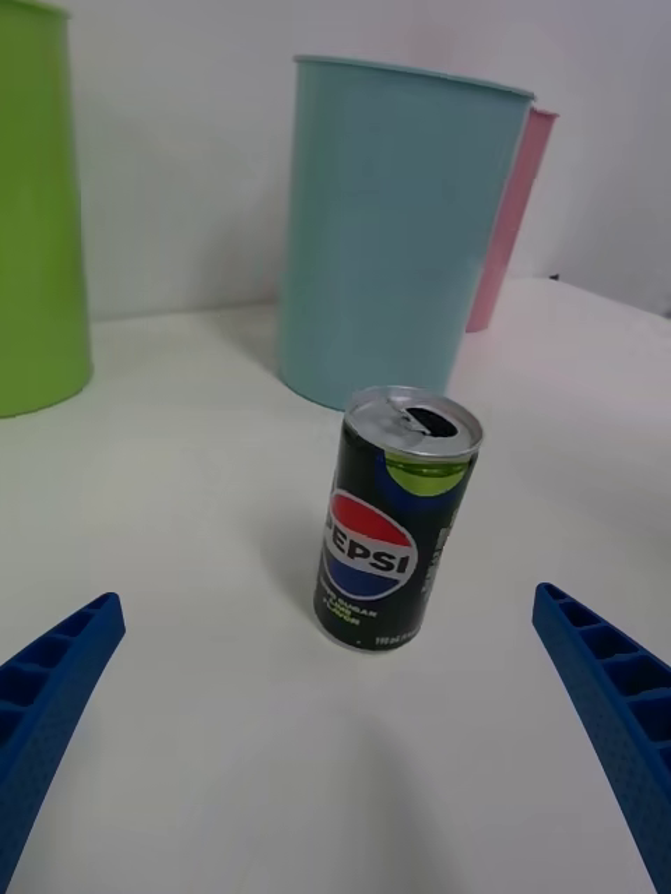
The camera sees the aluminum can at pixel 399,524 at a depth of 19.9 cm.
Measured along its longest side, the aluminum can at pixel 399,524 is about 11.3 cm.
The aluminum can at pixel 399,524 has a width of 4.8 cm.
